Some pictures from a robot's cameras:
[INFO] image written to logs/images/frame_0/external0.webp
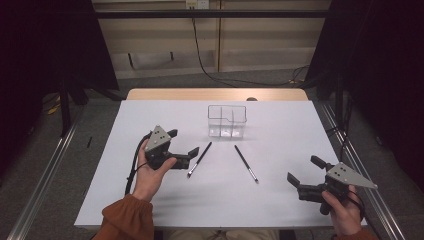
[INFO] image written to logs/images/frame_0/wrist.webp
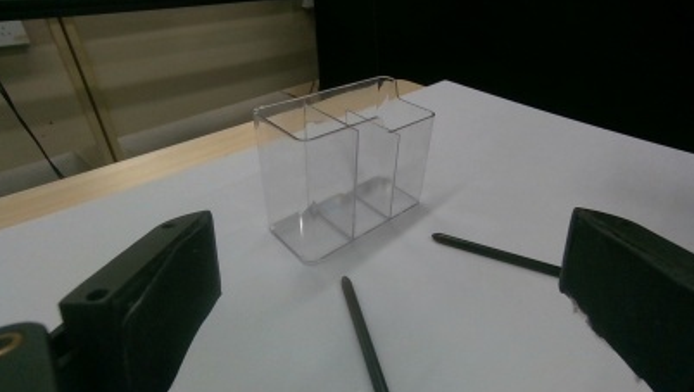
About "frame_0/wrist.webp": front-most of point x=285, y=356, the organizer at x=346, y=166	Point x=285, y=356
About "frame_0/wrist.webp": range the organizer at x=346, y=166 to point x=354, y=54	129.2 centimeters
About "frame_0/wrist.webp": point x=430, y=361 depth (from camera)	21.2 centimeters
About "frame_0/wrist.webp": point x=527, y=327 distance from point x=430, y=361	7.0 centimeters
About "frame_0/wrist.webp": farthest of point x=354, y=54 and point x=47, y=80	Point x=354, y=54
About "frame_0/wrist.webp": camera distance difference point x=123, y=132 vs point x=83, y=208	101.8 centimeters
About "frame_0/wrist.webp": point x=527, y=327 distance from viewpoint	23.2 centimeters
